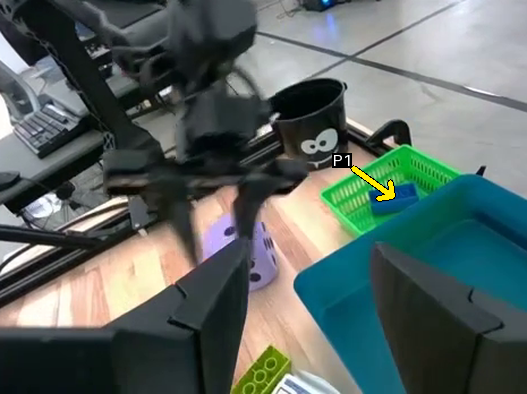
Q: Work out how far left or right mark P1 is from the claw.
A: Centering the tool tip on mark P1 calls for a sideways translation of 145 millimetres right.
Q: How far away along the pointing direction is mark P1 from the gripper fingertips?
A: The approach depth from the fingertips to mark P1 is about 366 millimetres.
